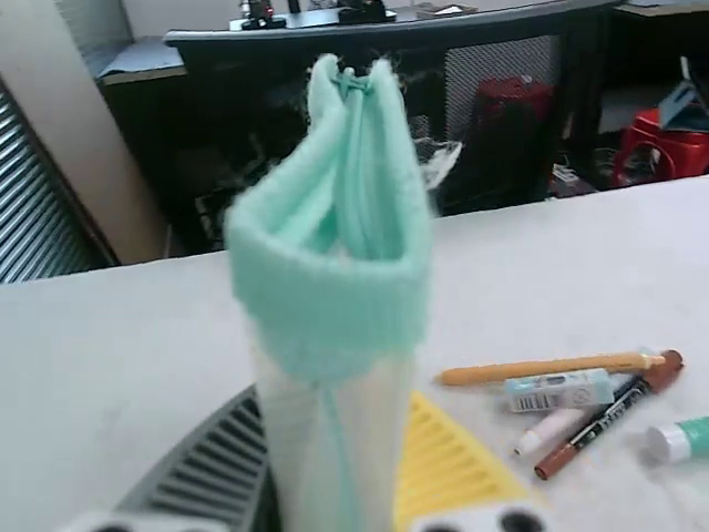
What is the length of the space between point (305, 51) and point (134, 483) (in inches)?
15.11

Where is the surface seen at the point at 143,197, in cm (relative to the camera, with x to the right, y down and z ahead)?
(-55.6, -17.5, 131.8)

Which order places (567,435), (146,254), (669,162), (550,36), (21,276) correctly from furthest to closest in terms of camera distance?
1. (669,162)
2. (146,254)
3. (21,276)
4. (550,36)
5. (567,435)

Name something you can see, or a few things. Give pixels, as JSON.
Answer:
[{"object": "mint-green pouch", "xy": [334, 278]}]

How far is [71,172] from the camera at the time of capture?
3.161 ft

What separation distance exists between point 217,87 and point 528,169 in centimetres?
41.3

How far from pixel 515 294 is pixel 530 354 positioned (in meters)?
0.069

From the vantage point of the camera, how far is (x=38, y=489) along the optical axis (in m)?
0.298

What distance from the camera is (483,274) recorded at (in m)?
0.438

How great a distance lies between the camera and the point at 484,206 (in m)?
0.713

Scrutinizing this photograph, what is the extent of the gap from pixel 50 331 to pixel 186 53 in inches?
11.21

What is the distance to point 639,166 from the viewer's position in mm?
1657

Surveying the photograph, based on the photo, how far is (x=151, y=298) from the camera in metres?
0.451

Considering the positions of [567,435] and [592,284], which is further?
[592,284]

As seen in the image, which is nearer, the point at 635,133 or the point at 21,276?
the point at 21,276

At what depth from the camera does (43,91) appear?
951 mm

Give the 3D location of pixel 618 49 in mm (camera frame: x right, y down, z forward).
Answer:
(994, -811, 1891)

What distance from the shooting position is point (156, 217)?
4.532ft
